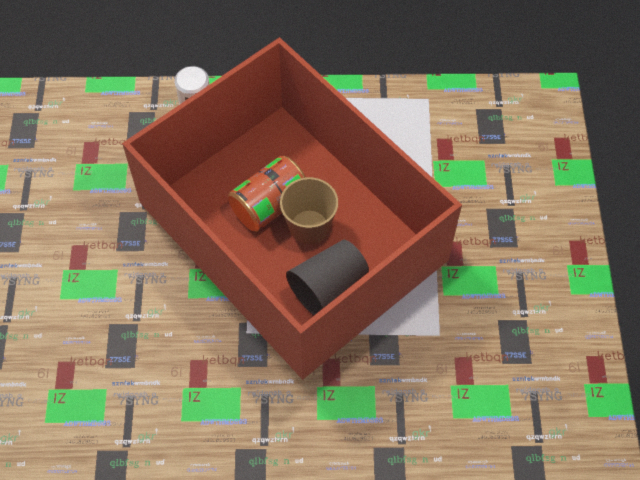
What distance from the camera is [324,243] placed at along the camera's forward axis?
160.2 centimetres

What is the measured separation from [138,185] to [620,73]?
1707 millimetres

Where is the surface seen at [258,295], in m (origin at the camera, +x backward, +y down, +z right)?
(-1.401, 0.076, -0.084)

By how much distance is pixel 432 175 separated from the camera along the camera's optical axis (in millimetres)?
1667

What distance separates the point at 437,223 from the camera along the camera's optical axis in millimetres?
1427

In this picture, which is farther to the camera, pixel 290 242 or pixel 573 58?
pixel 573 58

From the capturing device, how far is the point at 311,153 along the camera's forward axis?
1.68 m

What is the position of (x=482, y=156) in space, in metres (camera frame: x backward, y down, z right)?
(-1.685, -0.138, 0.268)

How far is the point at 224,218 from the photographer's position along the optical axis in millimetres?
1623

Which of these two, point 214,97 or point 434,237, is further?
point 214,97

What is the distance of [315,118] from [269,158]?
10.3 cm

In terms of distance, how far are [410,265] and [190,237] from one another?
0.33 metres

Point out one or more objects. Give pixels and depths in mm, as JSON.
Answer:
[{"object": "can", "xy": [264, 193], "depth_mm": 1562}]

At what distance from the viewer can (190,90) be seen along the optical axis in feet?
5.19

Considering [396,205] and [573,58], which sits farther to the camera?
[573,58]

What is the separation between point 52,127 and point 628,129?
163.0 cm

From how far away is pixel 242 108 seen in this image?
1.64 m

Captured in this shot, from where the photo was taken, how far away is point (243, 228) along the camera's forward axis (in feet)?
5.30
